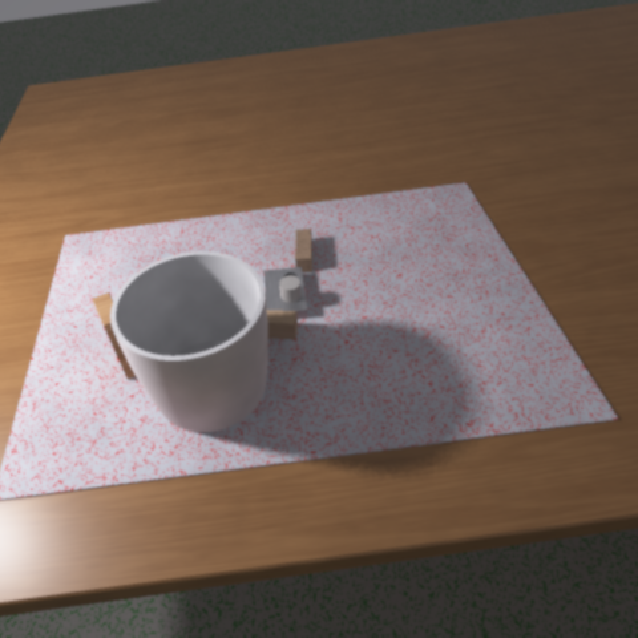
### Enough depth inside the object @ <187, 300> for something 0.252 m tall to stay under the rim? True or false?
False

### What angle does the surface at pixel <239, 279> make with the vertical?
2 degrees

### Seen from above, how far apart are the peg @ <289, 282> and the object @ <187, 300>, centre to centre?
0.142 m

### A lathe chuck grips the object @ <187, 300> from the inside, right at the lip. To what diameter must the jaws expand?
0.128 m

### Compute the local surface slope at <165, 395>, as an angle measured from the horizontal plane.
85 degrees

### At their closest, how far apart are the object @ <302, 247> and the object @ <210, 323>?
0.129 m

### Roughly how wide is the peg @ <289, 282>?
0.023 m

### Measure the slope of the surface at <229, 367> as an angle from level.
88 degrees

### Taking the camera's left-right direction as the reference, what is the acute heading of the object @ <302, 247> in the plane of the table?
89 degrees

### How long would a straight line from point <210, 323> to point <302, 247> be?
0.165 m

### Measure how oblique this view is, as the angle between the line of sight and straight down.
44 degrees

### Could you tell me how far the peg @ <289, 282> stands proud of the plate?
0.020 m

